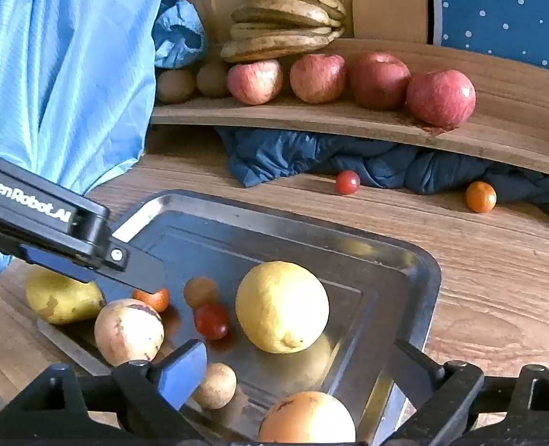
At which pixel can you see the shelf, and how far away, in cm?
[533, 122], 32.0 cm

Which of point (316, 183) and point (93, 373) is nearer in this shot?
point (93, 373)

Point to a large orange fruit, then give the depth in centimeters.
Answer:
(308, 418), 14.5 centimeters

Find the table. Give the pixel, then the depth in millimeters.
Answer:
(509, 275), 245 millimeters

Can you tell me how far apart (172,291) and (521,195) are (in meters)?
0.348

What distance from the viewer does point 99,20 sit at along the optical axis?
14.92 inches

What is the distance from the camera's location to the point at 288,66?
40.1 cm

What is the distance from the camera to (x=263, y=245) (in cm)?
31.1

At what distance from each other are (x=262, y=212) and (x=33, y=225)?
0.230m

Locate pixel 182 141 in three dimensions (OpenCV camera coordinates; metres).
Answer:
(-0.142, -0.126, 0.529)

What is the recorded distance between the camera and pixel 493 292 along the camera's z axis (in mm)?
234

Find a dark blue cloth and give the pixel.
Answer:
[389, 165]

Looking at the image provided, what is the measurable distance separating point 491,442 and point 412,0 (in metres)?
0.426

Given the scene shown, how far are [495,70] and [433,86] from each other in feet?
0.366

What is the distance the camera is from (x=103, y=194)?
43.4 cm

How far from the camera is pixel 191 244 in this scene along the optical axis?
0.326 meters

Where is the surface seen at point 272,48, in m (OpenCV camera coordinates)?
(-0.005, -0.191, 0.356)

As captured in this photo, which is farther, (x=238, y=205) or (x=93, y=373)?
(x=238, y=205)

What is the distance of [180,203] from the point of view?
14.60 inches

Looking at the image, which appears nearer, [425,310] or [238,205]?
[425,310]

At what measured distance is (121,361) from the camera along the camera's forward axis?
0.675 ft
